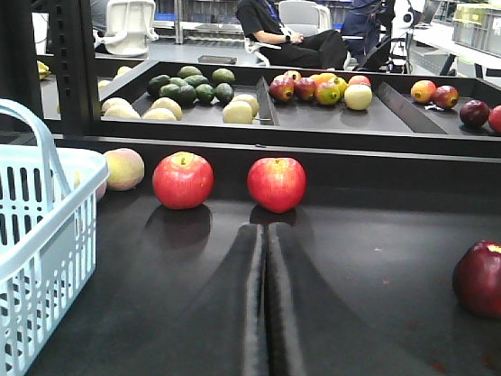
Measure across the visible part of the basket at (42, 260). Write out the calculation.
True size ≈ 21.7 cm
Edges: (42, 123), (42, 346)
Apparent size = 346 - 123 = 223 px
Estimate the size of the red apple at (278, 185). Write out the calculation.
True size ≈ 9.6 cm
Edges: (248, 185), (305, 185)
Apparent size = 305 - 248 = 57 px
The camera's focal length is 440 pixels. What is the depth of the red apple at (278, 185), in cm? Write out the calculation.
Depth = focal length * true size / apparent size = 440 * 9.6 / 57 = 74.1 cm
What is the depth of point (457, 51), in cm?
230.5
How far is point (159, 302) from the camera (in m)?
0.527
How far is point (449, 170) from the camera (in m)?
0.836
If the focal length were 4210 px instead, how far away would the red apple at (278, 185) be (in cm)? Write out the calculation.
Depth = focal length * true size / apparent size = 4210 * 9.6 / 57 = 709.1 cm
